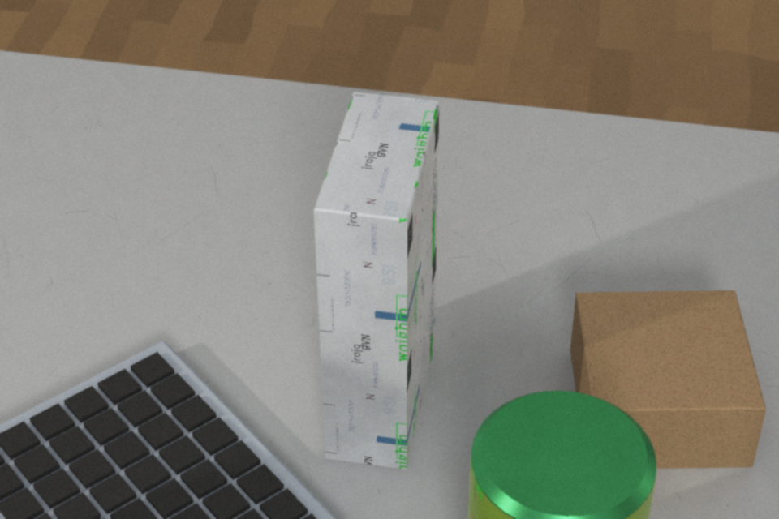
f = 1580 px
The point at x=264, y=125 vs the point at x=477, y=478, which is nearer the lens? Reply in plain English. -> The point at x=477, y=478, I think.
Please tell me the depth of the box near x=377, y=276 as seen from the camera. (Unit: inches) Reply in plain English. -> I'd estimate 26.9 inches.
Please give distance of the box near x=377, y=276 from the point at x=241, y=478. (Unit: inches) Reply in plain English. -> Just about 5.0 inches.
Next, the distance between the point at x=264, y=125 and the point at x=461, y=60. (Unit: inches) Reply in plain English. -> The distance is about 50.0 inches.
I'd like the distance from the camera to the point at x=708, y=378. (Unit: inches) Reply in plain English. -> Estimated at 29.6 inches.
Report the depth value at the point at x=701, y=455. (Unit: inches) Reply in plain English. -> 29.9 inches.
